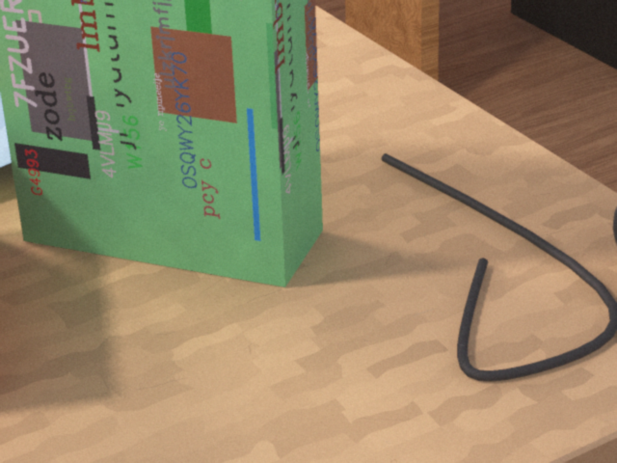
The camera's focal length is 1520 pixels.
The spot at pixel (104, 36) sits seventy-eight centimetres from the camera.
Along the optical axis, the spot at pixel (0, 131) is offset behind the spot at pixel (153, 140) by seventeen centimetres.
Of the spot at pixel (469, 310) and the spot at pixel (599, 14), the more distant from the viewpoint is the spot at pixel (599, 14).
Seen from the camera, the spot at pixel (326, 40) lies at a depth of one hundred eight centimetres.
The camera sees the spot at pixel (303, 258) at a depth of eighty-four centimetres.
